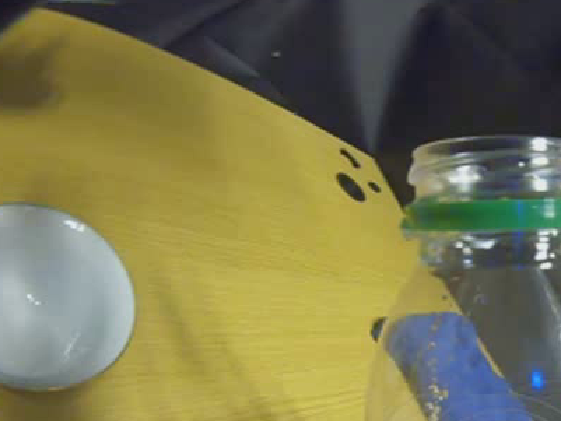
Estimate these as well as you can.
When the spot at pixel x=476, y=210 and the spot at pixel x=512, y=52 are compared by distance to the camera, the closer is the spot at pixel x=476, y=210.
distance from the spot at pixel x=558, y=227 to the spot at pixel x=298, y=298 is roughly 25.7 cm
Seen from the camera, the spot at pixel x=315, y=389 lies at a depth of 25.6 cm.
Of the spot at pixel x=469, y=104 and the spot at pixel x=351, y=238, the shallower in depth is the spot at pixel x=351, y=238.
